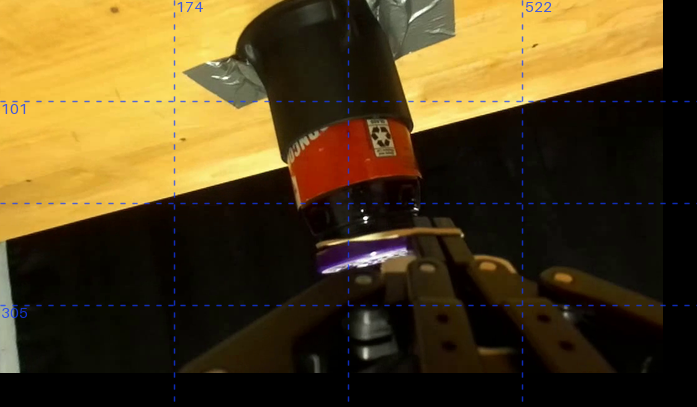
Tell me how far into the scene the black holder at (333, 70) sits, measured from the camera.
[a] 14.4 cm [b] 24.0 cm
b

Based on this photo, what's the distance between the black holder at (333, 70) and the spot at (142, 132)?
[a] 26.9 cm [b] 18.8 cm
b

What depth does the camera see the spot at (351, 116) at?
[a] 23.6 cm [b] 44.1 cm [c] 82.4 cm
a

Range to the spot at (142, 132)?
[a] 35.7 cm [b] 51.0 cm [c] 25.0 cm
a

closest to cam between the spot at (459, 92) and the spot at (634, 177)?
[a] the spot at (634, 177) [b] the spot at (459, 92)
b

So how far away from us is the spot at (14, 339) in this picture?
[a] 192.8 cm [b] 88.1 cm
b

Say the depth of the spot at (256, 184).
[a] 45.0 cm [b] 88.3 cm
b

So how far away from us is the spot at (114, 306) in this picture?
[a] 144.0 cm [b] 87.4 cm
b

